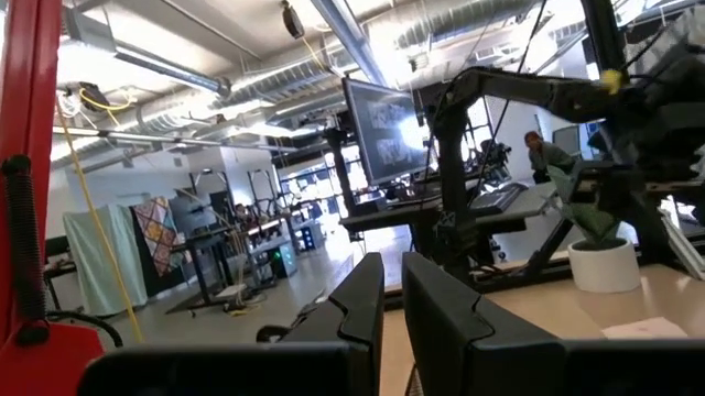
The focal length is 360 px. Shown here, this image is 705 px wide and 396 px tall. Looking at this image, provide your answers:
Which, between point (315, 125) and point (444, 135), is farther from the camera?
point (315, 125)

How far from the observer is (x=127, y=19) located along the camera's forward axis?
315.0 centimetres

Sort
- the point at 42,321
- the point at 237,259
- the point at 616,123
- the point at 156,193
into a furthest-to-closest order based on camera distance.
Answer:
the point at 156,193 > the point at 237,259 > the point at 616,123 > the point at 42,321

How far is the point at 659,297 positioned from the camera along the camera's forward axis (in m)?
0.535

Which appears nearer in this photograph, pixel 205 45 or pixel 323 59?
pixel 205 45

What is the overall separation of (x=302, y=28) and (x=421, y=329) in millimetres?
4244

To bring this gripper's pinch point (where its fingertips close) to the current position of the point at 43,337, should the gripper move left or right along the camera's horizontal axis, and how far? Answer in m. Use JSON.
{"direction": "left", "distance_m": 0.155}

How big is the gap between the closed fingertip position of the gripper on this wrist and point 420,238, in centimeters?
118.3

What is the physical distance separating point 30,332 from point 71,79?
4873mm

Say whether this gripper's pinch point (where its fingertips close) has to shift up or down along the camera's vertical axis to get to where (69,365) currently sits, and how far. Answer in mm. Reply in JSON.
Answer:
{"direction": "down", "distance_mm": 61}

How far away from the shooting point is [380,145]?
1.447m

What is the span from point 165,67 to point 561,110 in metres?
3.994

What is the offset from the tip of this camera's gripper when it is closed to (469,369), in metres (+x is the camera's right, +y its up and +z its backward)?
(0.008, -0.008, 0.052)

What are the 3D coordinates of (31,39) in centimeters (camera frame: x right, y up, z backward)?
(-17.4, 8.7, -19.0)

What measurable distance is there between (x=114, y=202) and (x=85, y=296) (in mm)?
1360

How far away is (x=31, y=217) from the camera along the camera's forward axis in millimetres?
168

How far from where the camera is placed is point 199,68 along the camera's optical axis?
430.0cm

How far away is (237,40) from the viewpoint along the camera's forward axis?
396.4 cm

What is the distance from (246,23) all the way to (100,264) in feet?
12.731

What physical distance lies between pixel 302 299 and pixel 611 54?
3.632 m

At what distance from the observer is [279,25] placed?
12.927 ft

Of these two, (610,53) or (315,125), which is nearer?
(610,53)

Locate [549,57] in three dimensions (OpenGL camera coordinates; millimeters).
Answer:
(2677, 1992, -4886)

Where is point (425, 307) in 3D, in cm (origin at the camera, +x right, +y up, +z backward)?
(1.6, -2.3, -7.9)

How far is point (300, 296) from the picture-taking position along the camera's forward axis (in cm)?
396.7

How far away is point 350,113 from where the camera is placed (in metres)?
1.356

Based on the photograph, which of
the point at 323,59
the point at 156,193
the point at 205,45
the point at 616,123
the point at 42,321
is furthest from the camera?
the point at 156,193
